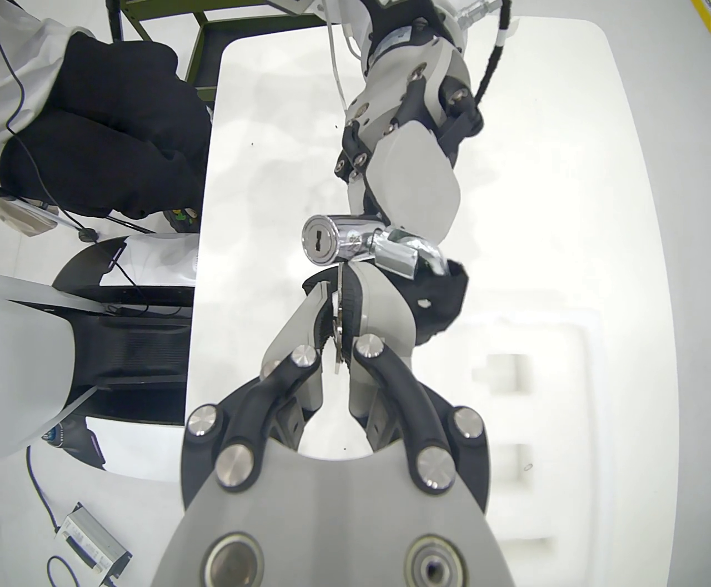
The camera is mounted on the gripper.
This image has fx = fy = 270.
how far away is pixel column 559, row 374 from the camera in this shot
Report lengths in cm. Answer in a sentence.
The depth of pixel column 559, row 374 is 25.8 centimeters.

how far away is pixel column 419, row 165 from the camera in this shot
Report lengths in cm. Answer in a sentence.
The depth of pixel column 419, row 165 is 13.6 centimeters.

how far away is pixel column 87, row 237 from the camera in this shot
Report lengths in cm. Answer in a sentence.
The depth of pixel column 87, row 237 is 96.1 centimeters.

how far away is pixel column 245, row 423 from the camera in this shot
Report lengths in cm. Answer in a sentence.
The depth of pixel column 245, row 423 is 6.3 centimeters.

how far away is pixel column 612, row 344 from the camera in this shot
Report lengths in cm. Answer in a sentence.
The depth of pixel column 612, row 344 is 28.3 centimeters.

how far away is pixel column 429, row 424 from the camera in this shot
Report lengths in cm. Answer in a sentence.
The depth of pixel column 429, row 424 is 6.5 centimeters.

